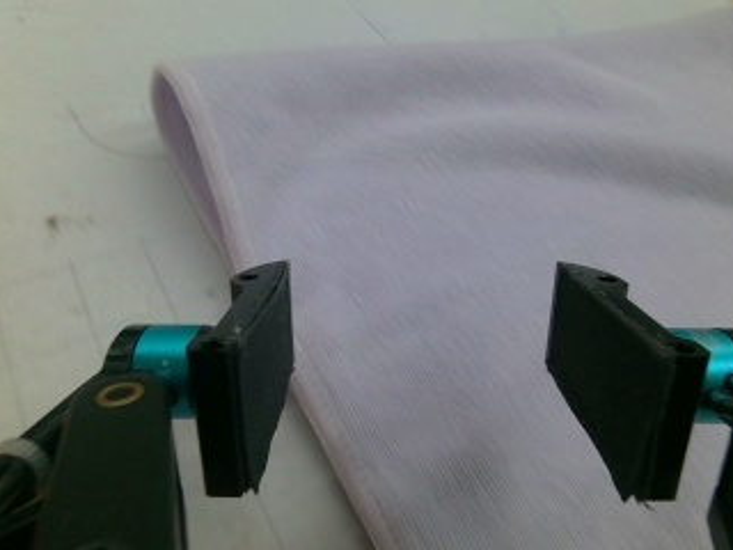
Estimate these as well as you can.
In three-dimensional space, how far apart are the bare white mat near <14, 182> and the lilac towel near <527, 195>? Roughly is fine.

18 cm.

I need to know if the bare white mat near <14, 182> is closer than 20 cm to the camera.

Yep.

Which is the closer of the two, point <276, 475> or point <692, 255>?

Point <276, 475>.

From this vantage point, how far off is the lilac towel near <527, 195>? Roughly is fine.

19 cm.

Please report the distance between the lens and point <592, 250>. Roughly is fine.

18 cm.

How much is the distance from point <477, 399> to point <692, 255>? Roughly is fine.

12 cm.

